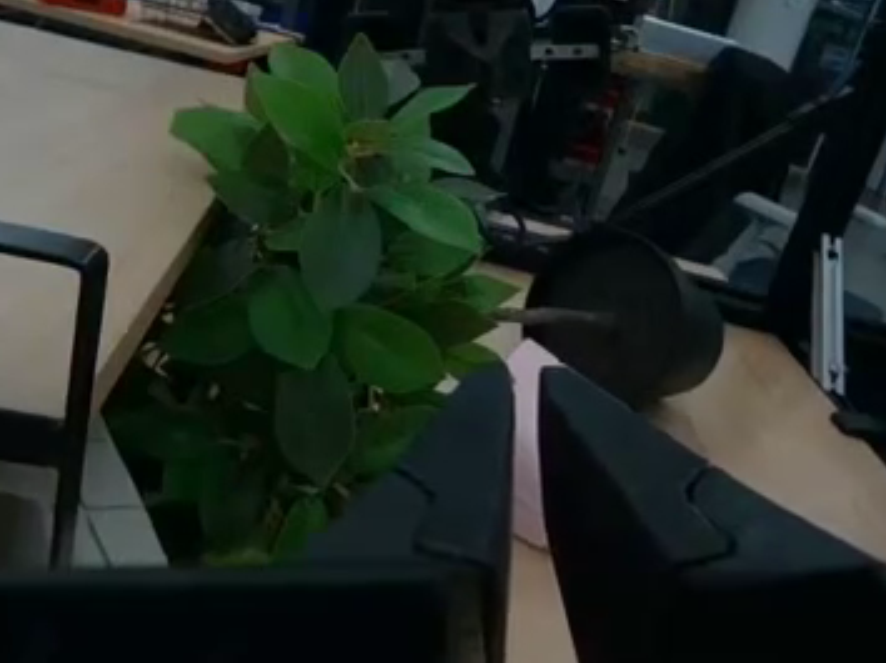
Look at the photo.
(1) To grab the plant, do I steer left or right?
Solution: Measured against the claw, the plant lies left.
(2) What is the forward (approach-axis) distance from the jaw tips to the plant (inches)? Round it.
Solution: Along the gripper's pointing direction, the plant lies ahead of the fingertips by 6in.
